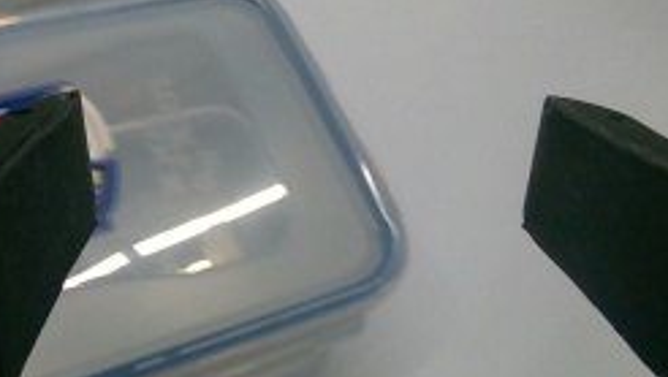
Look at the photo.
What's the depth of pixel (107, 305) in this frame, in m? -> approximately 0.195 m
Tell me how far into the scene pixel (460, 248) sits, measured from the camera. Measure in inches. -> approximately 9.4 in
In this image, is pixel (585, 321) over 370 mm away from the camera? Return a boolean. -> false
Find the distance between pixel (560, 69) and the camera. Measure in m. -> approximately 0.310 m
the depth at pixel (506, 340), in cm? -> approximately 22.4 cm
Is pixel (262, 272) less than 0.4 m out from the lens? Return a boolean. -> true
